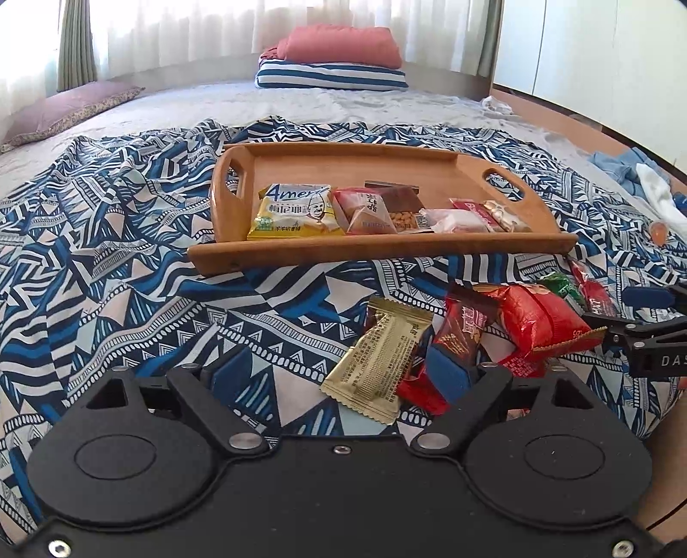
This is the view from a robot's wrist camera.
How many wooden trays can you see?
Just one.
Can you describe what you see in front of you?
I see a wooden tray holding several packaged snacks, with more wrapped snacks lying beside it on a blue, black and white patterned cover, and my black gripper in the foreground.
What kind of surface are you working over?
A bed with a patterned cover.
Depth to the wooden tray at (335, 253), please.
8.7 inches
